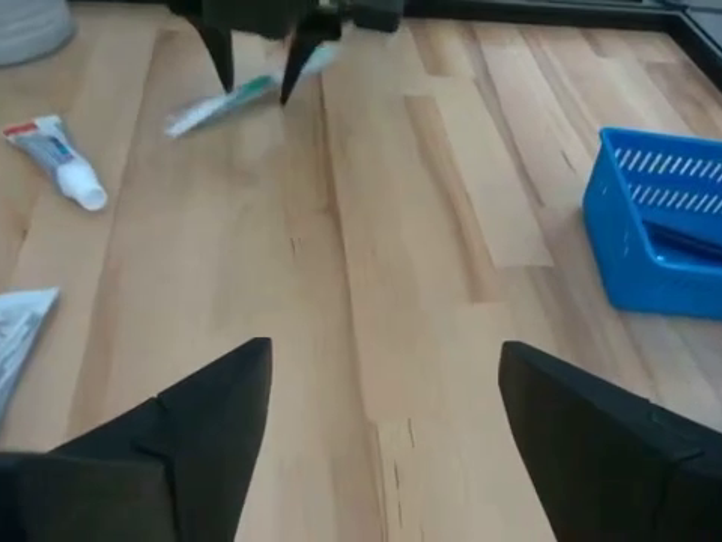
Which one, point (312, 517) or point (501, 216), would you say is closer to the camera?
point (312, 517)

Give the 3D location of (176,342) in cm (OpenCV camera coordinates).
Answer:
(-9.4, 3.6, 24.6)

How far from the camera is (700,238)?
33.1 cm

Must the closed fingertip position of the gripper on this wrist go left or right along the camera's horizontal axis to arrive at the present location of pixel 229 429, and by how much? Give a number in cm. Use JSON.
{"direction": "left", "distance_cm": 2.9}

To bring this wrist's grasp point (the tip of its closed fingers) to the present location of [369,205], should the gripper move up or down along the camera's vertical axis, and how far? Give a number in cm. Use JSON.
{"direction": "up", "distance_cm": 6.2}

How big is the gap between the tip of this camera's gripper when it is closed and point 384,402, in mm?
142

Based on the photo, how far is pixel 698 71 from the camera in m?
0.491

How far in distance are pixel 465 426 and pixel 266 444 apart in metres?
0.097

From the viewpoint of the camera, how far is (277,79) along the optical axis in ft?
1.278

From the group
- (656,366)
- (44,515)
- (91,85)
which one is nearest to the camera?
(44,515)

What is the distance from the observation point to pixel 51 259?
26.5 centimetres

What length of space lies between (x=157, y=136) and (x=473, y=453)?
283 millimetres

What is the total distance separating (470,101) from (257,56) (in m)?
0.181

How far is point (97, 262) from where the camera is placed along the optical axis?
10.54 inches

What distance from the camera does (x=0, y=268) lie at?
0.258 m

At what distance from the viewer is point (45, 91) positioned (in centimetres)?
34.7

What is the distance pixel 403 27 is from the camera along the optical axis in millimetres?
466

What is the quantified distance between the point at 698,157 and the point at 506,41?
22.7 centimetres

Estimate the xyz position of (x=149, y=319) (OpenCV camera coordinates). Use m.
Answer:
(-0.110, 0.026, 0.252)

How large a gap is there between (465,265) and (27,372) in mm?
241

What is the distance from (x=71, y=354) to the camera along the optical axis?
23.5cm

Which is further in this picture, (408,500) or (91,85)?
(91,85)

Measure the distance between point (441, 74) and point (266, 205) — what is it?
217mm

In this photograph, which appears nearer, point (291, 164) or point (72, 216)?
point (72, 216)

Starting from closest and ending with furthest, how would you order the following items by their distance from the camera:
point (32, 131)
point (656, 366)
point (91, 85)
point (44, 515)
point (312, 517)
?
point (44, 515) < point (312, 517) < point (656, 366) < point (32, 131) < point (91, 85)

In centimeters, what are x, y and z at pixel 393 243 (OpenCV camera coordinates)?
(2.0, -1.7, 30.5)

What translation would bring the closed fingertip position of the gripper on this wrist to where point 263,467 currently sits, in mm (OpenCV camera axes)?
(-51, 69, 108)
